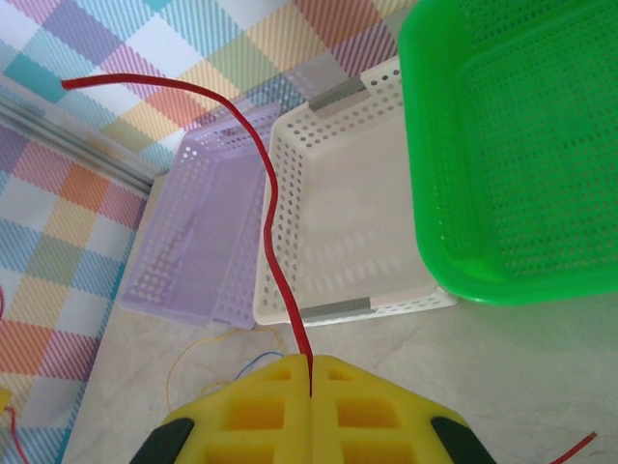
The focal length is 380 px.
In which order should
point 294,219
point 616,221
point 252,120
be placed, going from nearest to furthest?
1. point 616,221
2. point 294,219
3. point 252,120

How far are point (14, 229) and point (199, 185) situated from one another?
0.368 meters

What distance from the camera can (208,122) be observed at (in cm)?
72.9

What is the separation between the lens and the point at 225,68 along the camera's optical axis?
60.6cm

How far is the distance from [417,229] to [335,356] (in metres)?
0.190

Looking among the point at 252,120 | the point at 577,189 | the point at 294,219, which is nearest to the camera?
the point at 577,189

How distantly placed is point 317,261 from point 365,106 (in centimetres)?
21.5

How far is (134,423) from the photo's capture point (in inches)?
23.52

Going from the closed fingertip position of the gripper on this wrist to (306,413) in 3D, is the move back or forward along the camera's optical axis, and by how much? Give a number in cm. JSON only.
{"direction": "back", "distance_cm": 2.7}

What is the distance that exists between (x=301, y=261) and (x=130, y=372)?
0.394m

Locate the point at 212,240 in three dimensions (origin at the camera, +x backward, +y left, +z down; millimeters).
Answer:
(-664, 160, 12)

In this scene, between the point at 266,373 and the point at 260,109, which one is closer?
the point at 266,373

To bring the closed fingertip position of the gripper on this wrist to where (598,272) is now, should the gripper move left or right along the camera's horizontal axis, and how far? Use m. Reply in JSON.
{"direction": "right", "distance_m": 0.185}

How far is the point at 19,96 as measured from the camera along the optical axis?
0.721m

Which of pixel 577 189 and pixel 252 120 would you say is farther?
pixel 252 120

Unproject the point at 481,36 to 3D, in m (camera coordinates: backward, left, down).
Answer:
(-0.444, -0.209, -0.233)

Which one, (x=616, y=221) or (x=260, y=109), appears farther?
(x=260, y=109)

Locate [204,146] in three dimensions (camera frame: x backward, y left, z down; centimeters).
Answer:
(-72.8, 19.3, -16.7)

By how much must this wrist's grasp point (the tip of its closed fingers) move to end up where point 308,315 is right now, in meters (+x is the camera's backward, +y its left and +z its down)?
(-0.280, -0.002, 0.046)

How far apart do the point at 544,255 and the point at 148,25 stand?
0.589 meters

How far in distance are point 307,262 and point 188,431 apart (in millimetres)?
447

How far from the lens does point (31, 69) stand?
0.655 meters

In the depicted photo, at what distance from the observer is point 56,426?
72.7 centimetres

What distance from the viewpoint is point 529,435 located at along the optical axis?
298 millimetres

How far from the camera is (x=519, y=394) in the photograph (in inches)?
12.29

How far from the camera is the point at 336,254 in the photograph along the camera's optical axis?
0.484 m

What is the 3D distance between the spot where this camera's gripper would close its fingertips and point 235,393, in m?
0.026
